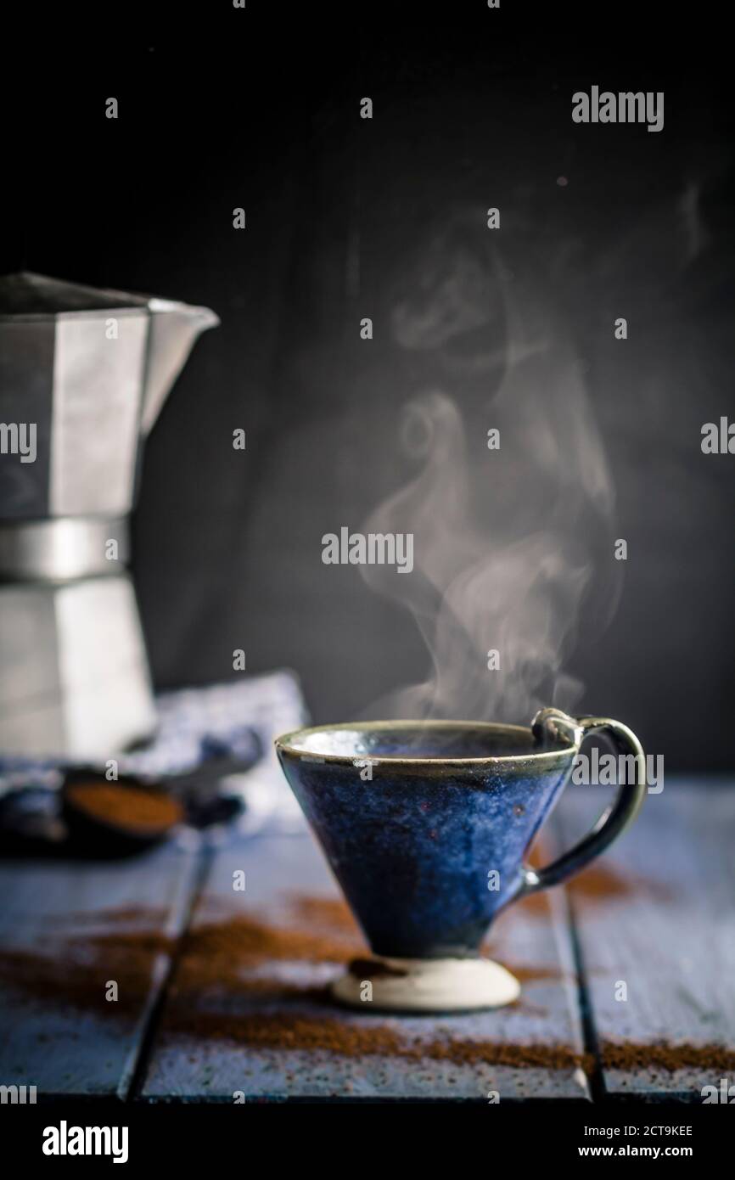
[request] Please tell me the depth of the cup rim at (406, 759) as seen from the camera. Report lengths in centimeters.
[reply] 55.4 centimeters.
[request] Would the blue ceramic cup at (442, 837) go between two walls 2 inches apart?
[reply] Nope.
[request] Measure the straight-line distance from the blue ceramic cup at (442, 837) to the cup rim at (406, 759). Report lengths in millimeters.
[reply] 27 millimeters.
